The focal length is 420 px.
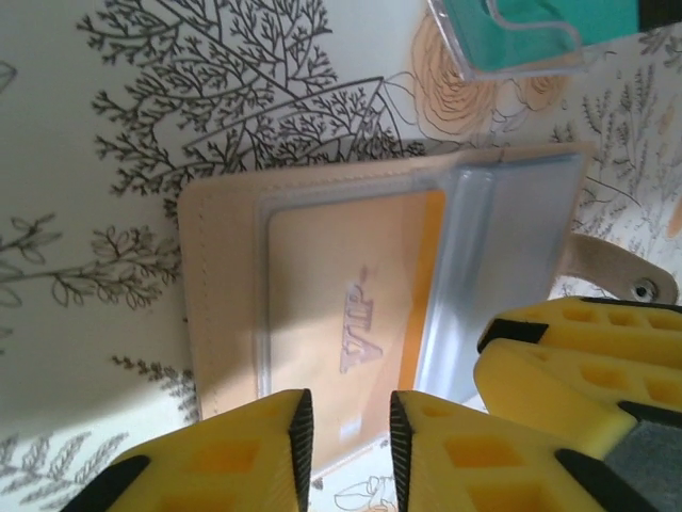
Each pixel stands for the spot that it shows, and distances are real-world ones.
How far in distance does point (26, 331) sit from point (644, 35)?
0.731 ft

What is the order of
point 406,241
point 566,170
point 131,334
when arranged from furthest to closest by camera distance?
point 566,170 > point 406,241 > point 131,334

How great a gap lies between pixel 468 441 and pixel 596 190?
6.55 inches

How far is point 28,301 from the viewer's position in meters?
0.07

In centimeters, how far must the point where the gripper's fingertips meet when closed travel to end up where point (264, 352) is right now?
2.5

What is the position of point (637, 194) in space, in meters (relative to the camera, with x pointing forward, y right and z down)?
(0.222, 0.159, -0.034)

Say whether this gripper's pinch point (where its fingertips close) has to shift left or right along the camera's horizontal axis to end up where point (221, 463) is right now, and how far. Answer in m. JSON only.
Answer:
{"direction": "left", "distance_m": 0.023}

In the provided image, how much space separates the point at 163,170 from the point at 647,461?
11.6cm

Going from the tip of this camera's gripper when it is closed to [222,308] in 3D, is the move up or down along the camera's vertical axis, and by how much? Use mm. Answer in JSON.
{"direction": "up", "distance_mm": 22}

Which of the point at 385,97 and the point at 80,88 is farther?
the point at 385,97

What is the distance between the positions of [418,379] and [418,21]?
0.11m

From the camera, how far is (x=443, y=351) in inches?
5.70

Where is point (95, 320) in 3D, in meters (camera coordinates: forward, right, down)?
(0.082, -0.049, 0.013)

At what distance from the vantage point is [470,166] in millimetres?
122

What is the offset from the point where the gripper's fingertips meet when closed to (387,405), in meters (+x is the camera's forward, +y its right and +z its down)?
(0.045, 0.013, 0.016)

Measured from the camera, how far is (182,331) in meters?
0.09

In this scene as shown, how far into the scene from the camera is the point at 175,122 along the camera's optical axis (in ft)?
0.25

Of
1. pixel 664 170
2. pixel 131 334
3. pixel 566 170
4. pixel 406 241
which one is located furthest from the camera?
pixel 664 170

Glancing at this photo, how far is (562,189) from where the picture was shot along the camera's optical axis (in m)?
0.16

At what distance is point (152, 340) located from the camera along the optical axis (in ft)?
0.30

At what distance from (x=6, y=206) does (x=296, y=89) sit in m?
0.06

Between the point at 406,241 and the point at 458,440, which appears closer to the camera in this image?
the point at 458,440

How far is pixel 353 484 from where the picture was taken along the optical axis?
162mm

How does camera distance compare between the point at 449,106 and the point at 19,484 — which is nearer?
the point at 19,484

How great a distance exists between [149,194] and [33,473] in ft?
0.21

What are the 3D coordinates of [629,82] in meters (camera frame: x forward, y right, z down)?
(0.171, 0.119, -0.072)

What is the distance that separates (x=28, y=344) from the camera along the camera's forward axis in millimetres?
76
